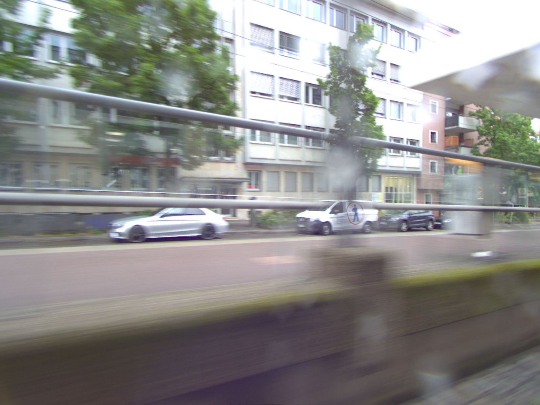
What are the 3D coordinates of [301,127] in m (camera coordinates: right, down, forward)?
(0.19, -0.44, 1.99)

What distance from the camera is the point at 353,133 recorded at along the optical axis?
2.13 m

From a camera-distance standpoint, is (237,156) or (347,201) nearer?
(347,201)

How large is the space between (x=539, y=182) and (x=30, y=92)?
175ft

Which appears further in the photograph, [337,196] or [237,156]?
[237,156]

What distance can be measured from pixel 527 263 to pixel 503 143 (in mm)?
31239

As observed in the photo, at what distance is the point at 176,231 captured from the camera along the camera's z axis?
13.4m

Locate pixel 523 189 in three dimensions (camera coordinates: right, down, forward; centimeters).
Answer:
(3168, -159, 4100)

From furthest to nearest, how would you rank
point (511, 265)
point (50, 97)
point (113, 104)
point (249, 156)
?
1. point (249, 156)
2. point (511, 265)
3. point (113, 104)
4. point (50, 97)

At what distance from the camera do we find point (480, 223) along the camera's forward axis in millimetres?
3086

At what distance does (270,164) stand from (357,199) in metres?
21.7

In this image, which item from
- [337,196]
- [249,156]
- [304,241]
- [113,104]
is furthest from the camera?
[249,156]

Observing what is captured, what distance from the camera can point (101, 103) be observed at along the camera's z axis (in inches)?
55.8

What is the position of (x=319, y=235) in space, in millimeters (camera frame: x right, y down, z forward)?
(694, 441, 4639)

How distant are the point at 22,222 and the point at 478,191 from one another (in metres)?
15.2

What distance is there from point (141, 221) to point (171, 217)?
1.15 m

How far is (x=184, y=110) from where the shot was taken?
1.67m

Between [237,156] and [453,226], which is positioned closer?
[453,226]

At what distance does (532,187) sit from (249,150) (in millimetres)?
38845

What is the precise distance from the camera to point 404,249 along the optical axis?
3.54 m

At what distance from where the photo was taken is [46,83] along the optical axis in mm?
1293

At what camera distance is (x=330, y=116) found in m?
2.10

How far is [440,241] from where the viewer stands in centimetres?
409
